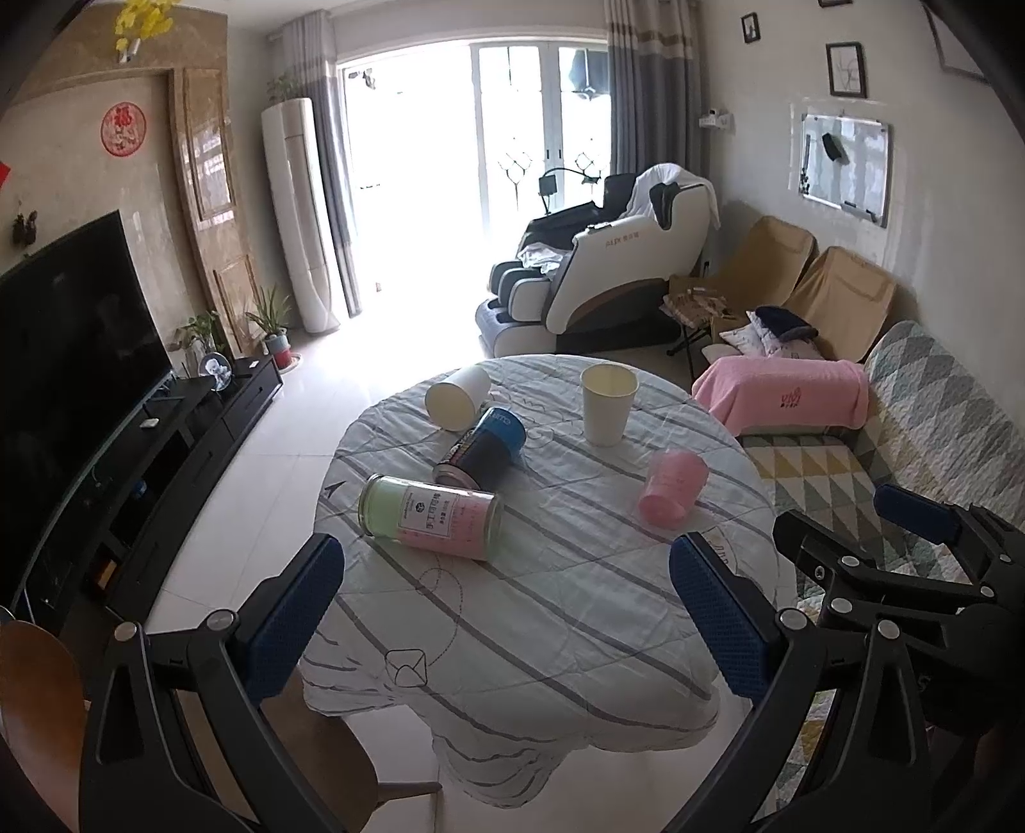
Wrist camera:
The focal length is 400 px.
Who is nearer to the camera, the massage chair or the green-pink cup at (x=433, y=516)? Answer in a sentence. Depth-wise, of the massage chair and the green-pink cup at (x=433, y=516), the nearer is the green-pink cup.
Who is nearer to the camera, the blue-black cup at (x=481, y=449) or the striped cloth? Answer in a sentence. Depth-wise, of the blue-black cup at (x=481, y=449) and the striped cloth, the nearer is the striped cloth.
Who is nearer to the camera, the pink plastic cup at (x=671, y=487) or the white paper cup at (x=607, y=404)? Answer in a sentence. Depth-wise, of the pink plastic cup at (x=671, y=487) and the white paper cup at (x=607, y=404), the nearer is the pink plastic cup.
How long do you think the white paper cup at (x=607, y=404) is? (Unit: metres) Answer in a sentence. In the real world, the longest dimension of the white paper cup at (x=607, y=404) is about 0.106 meters.
How wide does the white paper cup at (x=607, y=404) measure? (Unit: metres) Answer in a sentence. The width of the white paper cup at (x=607, y=404) is 0.061 meters.
